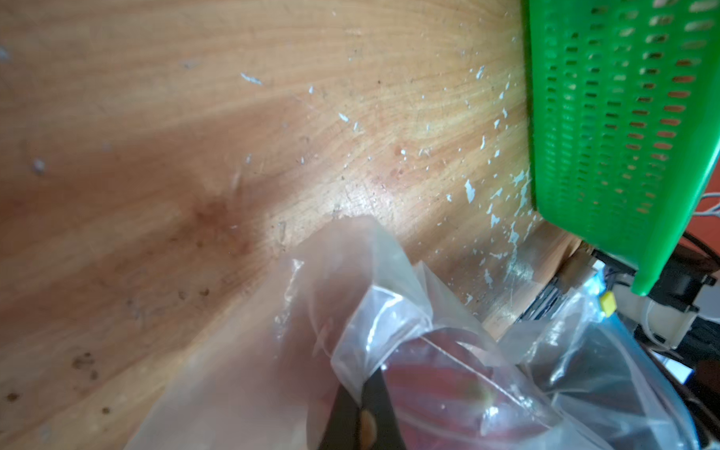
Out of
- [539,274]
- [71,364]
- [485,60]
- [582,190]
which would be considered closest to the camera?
[71,364]

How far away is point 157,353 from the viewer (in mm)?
101

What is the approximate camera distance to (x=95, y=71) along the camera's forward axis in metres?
0.07

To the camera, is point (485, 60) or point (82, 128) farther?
point (485, 60)

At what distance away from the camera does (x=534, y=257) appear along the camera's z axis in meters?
0.33

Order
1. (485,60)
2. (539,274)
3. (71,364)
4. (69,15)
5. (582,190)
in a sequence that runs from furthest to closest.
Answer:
1. (539,274)
2. (582,190)
3. (485,60)
4. (71,364)
5. (69,15)

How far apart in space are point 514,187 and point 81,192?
0.27 metres

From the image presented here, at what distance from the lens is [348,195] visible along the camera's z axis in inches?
5.13

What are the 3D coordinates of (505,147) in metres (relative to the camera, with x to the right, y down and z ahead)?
(0.112, -0.057, 0.204)

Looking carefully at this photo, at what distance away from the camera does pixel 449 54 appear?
5.47 inches

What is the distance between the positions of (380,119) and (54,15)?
0.10 m

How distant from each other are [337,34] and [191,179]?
7.4cm

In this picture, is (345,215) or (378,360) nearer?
(378,360)

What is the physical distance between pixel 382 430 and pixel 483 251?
20.6 centimetres

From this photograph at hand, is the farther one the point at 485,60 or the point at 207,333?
the point at 485,60

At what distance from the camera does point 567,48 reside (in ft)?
0.52

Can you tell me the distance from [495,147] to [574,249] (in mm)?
358

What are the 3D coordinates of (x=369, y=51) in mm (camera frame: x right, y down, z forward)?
(4, -70, 111)

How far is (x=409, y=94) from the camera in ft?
0.43

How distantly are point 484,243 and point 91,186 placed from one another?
0.25 metres

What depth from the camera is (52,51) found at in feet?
0.21

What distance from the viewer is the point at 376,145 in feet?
0.43

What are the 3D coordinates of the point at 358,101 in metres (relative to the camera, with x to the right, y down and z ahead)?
(-0.001, -0.051, 0.116)
